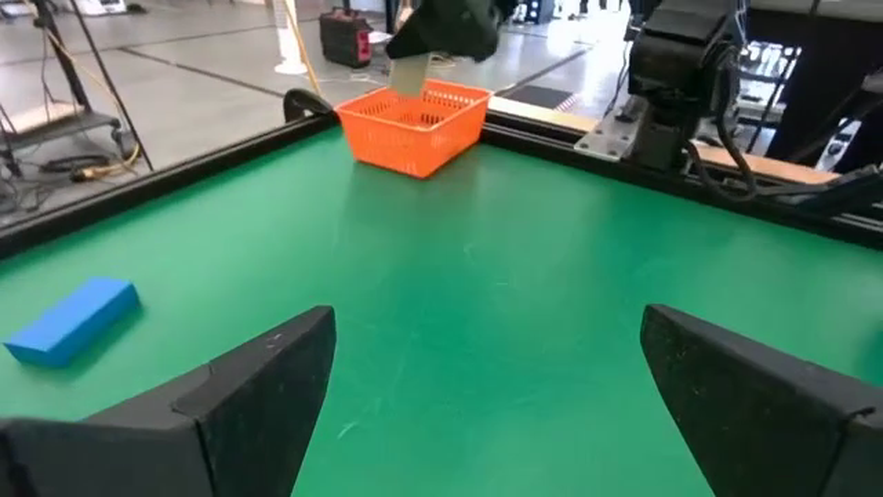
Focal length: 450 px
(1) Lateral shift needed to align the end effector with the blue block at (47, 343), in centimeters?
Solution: Left 22.8 cm.
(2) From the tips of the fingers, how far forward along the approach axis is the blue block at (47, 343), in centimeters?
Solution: ~11.3 cm.
